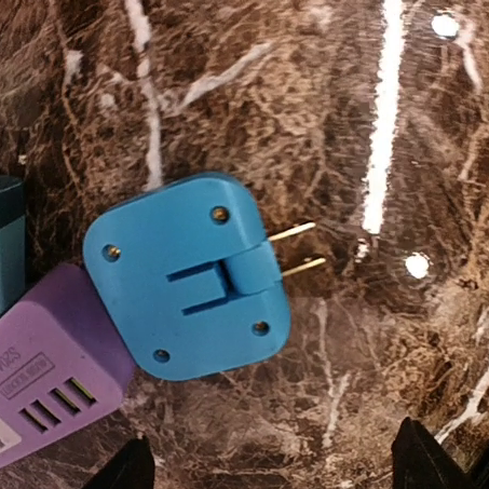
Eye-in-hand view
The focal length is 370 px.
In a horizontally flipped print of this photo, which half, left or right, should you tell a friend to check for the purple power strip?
right
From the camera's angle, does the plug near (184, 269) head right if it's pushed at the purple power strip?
no
